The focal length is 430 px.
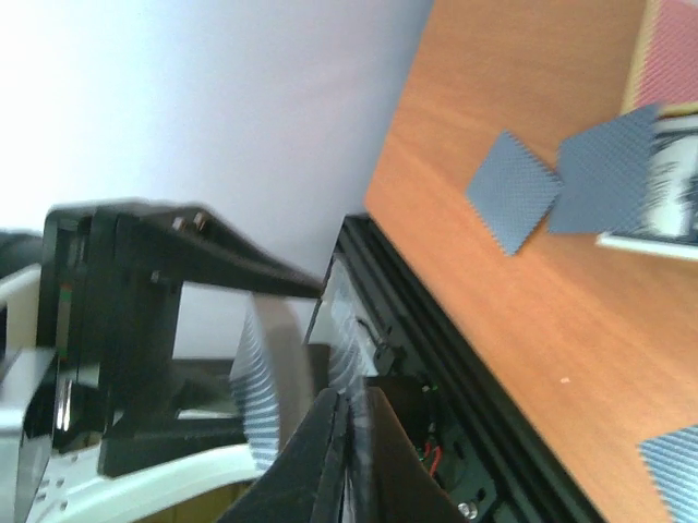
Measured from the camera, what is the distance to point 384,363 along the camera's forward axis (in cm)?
44.8

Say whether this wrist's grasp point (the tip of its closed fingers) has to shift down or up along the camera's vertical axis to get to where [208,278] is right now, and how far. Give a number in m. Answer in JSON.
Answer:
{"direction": "up", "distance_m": 0.027}

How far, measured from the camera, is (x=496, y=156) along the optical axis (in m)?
0.332

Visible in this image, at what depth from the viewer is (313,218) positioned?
23.62 inches

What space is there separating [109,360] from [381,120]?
1.506 ft

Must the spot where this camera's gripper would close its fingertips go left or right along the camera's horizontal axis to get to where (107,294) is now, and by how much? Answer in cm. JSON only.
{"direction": "left", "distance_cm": 9.1}

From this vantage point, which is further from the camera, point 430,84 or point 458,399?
point 430,84

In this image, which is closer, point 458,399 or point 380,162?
point 458,399

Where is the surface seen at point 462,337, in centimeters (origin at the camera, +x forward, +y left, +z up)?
(36.5, -9.7, -6.5)

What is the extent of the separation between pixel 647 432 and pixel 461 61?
12.73 inches

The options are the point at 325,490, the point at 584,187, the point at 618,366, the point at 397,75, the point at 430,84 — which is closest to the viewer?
the point at 325,490

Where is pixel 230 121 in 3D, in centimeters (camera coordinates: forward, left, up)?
(49.9, 13.9, 16.3)

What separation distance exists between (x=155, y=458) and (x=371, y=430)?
143 millimetres

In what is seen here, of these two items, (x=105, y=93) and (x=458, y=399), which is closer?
(x=458, y=399)

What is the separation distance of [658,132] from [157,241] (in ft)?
0.751

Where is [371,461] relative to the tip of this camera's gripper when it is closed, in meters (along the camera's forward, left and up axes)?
(-0.032, -0.002, 0.004)

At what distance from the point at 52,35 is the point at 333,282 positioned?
1.371 ft

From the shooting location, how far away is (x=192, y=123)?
0.487 meters

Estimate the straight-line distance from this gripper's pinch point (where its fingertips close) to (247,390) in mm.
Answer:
89

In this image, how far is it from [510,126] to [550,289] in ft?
0.424

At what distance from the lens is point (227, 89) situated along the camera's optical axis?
0.478 m

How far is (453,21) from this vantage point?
40.7 centimetres

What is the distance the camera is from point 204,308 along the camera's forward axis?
2.072 ft

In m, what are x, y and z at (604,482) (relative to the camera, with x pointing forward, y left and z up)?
(0.230, -0.139, -0.121)

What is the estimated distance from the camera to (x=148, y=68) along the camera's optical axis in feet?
1.460

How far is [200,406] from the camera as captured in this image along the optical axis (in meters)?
0.197

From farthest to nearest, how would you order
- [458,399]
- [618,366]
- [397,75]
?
1. [397,75]
2. [458,399]
3. [618,366]
